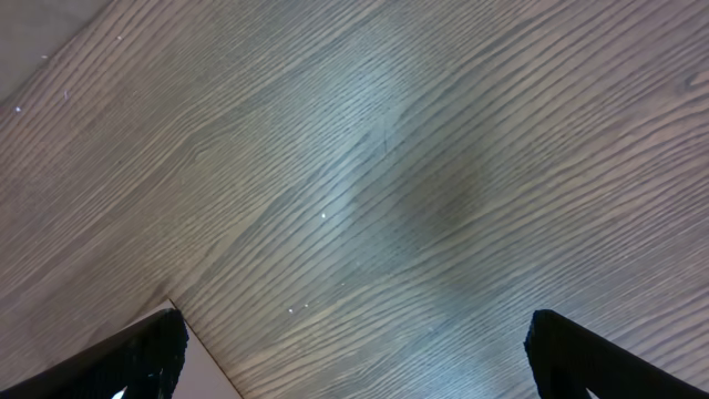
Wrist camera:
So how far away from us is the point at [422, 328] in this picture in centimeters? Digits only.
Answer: 35.5
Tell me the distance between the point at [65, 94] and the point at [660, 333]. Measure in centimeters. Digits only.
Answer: 63.2
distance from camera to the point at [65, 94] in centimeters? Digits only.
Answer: 37.7
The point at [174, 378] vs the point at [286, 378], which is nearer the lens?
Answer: point at [174, 378]
